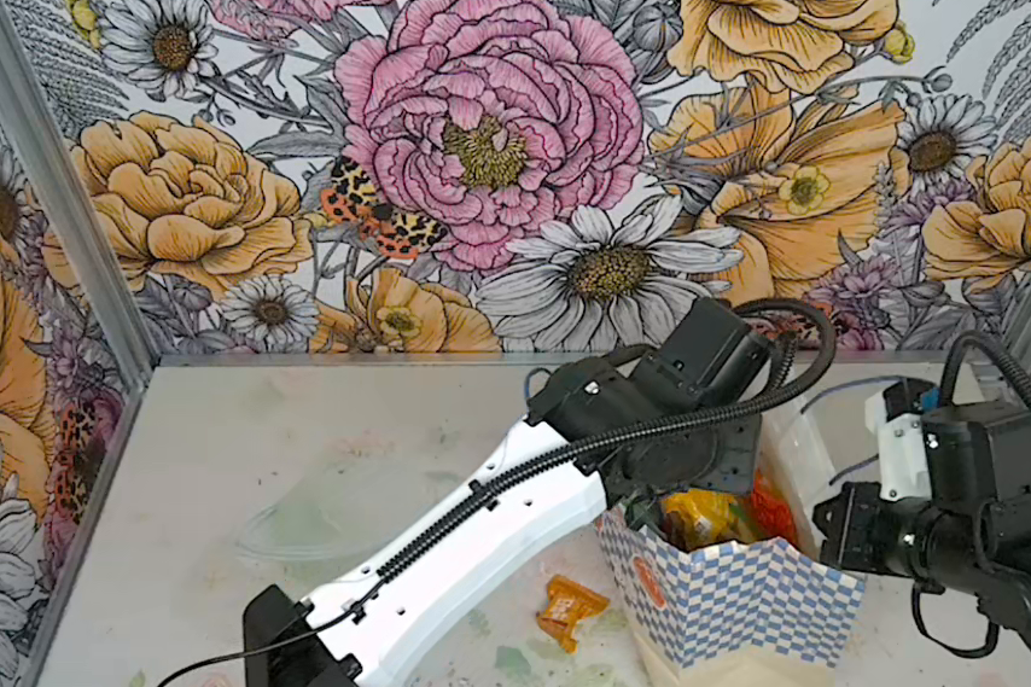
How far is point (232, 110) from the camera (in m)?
0.986
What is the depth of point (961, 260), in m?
1.162
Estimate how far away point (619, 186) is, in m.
1.070
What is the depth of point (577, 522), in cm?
54.6
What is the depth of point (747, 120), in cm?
100.8
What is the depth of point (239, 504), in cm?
107.6
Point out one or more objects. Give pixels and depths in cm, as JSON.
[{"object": "small orange candy packet", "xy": [569, 603], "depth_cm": 97.9}, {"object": "red snack packet", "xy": [770, 512], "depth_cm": 91.8}, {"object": "blue checkered paper bag", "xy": [744, 627], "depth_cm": 83.1}]
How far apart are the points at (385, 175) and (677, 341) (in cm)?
58.3
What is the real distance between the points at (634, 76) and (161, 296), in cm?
65.7
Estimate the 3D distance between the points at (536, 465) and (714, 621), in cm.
35.4
